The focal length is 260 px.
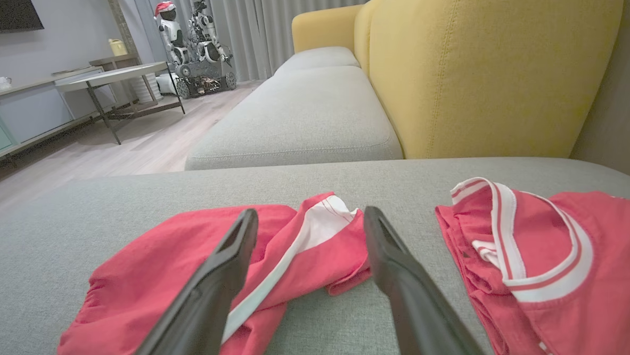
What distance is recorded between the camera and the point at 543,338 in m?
0.16

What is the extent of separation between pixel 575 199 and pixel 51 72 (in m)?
3.44

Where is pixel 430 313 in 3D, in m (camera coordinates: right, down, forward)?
(0.028, 0.033, 0.062)

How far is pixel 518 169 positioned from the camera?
39.6 centimetres

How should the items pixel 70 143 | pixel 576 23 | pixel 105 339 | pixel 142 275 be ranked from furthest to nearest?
pixel 70 143 > pixel 576 23 > pixel 142 275 > pixel 105 339

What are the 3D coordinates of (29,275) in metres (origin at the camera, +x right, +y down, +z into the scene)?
(-0.341, 0.116, 0.279)

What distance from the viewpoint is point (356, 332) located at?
0.19 meters

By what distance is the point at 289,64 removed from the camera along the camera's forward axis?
6.323ft

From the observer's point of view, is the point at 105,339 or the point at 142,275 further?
the point at 142,275

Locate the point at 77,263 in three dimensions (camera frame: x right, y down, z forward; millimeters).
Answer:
(-281, 101, 287)

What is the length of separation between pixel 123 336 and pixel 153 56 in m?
4.38

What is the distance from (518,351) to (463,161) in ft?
1.06

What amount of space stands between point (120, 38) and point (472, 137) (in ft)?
12.44

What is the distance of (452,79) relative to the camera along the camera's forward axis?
47.7 cm

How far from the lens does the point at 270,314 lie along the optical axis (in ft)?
0.58

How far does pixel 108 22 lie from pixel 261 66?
178.3cm

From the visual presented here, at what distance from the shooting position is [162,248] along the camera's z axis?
0.20m

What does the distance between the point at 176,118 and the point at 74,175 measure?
3.382 ft

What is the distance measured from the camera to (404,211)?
0.31 meters

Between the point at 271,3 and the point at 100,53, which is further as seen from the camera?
the point at 271,3

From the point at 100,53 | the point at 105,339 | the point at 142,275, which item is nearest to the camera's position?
the point at 105,339

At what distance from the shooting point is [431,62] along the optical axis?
0.50m

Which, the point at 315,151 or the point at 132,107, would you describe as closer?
the point at 315,151
